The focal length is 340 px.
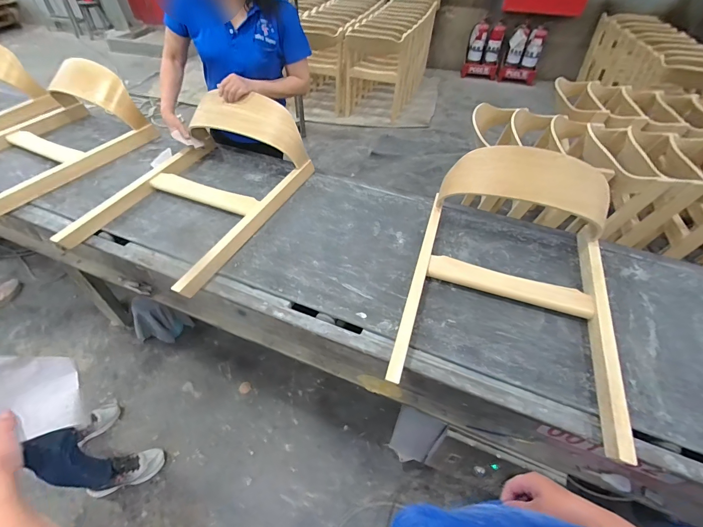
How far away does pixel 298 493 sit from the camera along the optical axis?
49.11 inches

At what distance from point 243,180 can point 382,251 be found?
64.5cm

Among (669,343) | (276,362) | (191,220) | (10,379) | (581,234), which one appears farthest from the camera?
(276,362)

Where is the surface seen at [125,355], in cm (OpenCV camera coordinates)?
(-104.7, 42.9, 156.1)

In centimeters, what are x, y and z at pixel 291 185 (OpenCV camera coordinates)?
(-22.4, -29.2, 125.4)

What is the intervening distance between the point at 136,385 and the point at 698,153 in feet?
9.478

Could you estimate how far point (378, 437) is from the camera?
4.675ft

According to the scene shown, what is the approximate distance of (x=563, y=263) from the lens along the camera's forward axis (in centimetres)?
103.6

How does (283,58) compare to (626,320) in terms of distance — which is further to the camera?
(283,58)

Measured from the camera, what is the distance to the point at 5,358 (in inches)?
17.25

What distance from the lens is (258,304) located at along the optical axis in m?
0.933

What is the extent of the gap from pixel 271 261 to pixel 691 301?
4.019 feet

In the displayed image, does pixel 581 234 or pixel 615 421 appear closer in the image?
pixel 615 421

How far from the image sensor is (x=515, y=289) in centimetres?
94.0

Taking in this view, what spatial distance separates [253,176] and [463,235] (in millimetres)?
831

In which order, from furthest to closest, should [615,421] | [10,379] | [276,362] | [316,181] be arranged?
1. [276,362]
2. [316,181]
3. [615,421]
4. [10,379]

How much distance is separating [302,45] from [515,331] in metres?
1.251

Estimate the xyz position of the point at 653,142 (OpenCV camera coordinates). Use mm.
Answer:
(1500, -601, 1669)

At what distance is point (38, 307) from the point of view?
1.703 meters

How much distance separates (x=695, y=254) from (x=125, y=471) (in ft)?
9.253

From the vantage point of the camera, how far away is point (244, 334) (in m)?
1.093

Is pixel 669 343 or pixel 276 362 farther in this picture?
pixel 276 362

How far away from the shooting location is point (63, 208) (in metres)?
1.189
